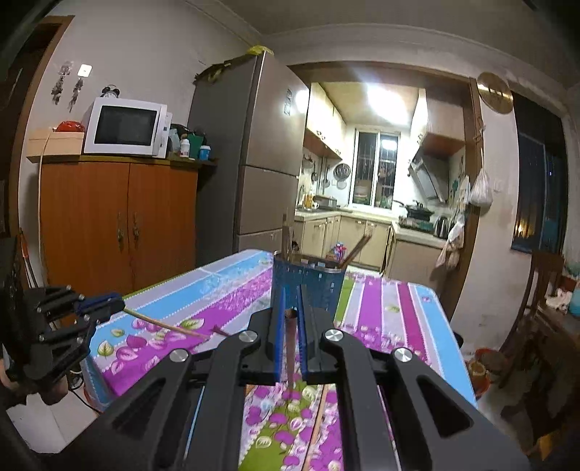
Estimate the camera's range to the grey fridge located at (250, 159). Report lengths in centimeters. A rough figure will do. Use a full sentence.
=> The camera is separated from the grey fridge located at (250, 159) by 105 cm.
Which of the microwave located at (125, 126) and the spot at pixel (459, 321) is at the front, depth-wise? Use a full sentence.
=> Measured from the camera, the closer of the microwave located at (125, 126) and the spot at pixel (459, 321) is the microwave located at (125, 126).
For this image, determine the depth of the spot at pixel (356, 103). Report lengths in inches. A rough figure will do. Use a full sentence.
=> The depth of the spot at pixel (356, 103) is 100 in.
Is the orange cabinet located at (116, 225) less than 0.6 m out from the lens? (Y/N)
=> N
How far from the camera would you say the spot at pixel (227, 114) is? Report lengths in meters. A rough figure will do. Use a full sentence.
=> From the lens, the spot at pixel (227, 114) is about 1.07 m away.
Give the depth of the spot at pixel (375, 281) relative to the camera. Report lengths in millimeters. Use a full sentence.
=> Relative to the camera, the spot at pixel (375, 281) sits at a depth of 748 mm.
